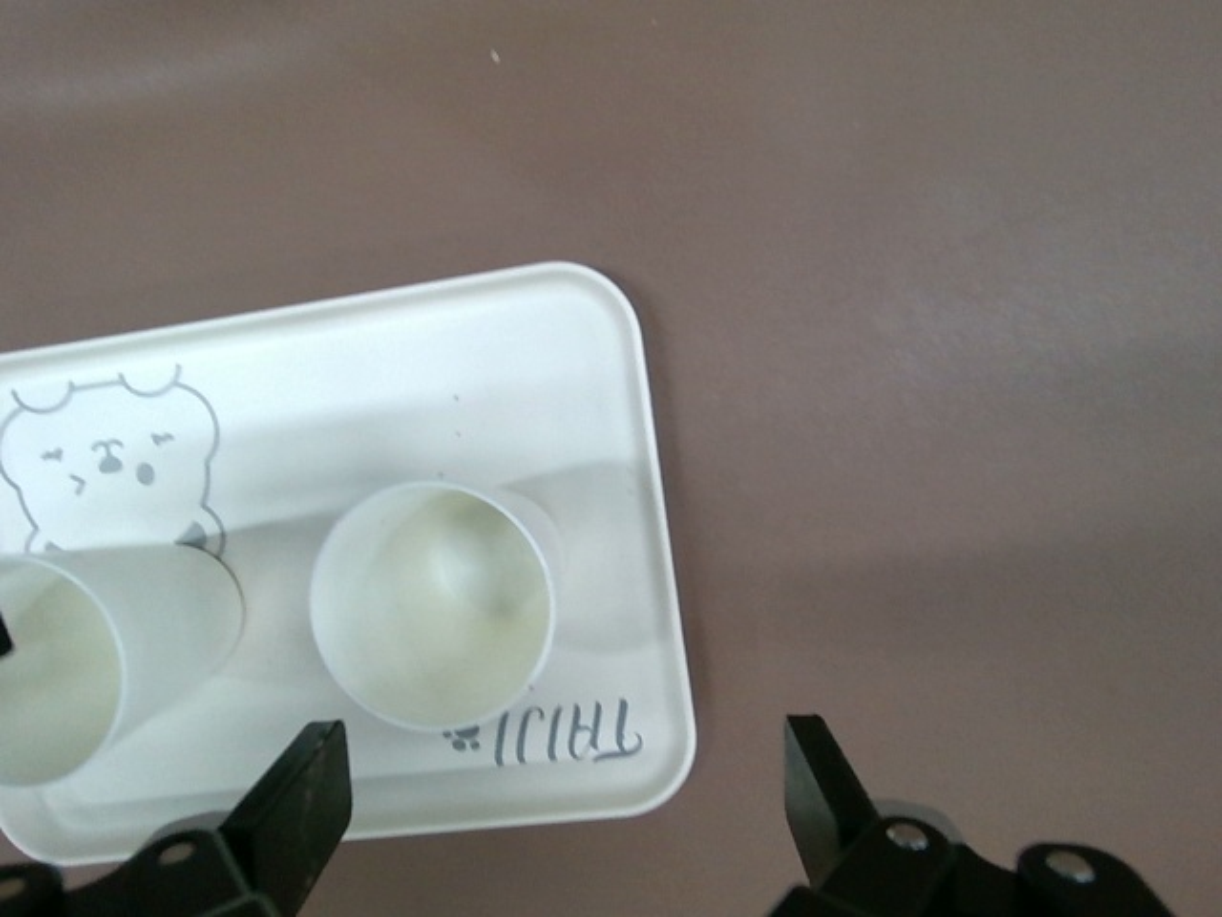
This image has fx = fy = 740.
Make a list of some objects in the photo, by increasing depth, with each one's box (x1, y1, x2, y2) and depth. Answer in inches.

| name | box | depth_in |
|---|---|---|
| white plastic cup | [0, 544, 242, 787] | 10.6 |
| white plastic cup | [311, 481, 558, 732] | 12.0 |
| white tray | [0, 264, 695, 865] | 12.3 |

